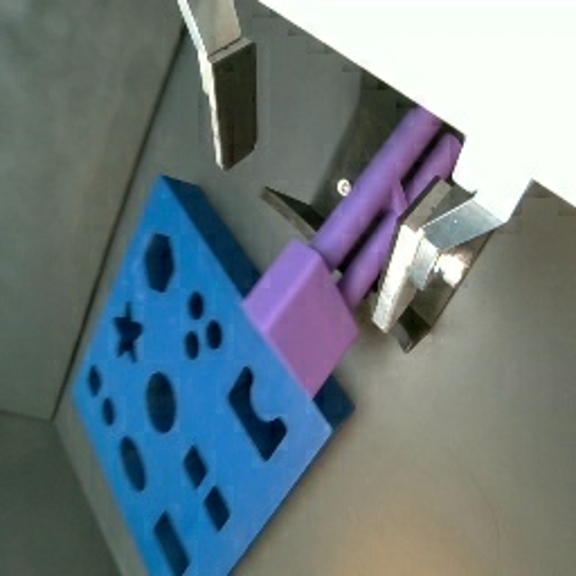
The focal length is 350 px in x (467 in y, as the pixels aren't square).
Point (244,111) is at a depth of 14.7cm.
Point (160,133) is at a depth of 39.2cm.
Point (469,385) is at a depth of 24.1cm.
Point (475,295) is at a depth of 23.8cm.
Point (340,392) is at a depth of 28.2cm.
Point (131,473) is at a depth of 35.8cm.
